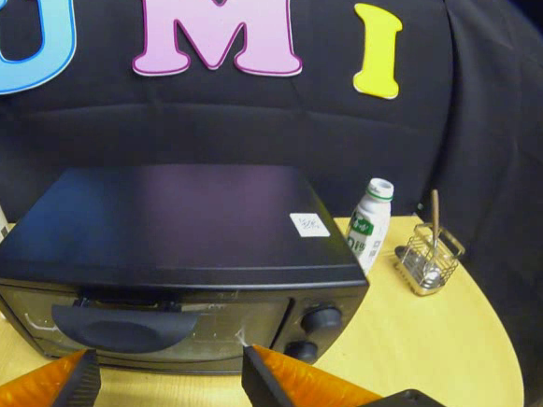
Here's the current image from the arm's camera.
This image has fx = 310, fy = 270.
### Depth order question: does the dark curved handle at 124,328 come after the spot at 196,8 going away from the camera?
No.

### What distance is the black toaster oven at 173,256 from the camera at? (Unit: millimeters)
215 mm.

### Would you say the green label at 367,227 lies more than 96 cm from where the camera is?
No.

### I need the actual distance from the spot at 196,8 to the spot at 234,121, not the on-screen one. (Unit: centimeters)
31.6 cm.

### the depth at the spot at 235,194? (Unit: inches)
12.4 in.

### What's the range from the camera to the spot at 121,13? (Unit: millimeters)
471 mm.

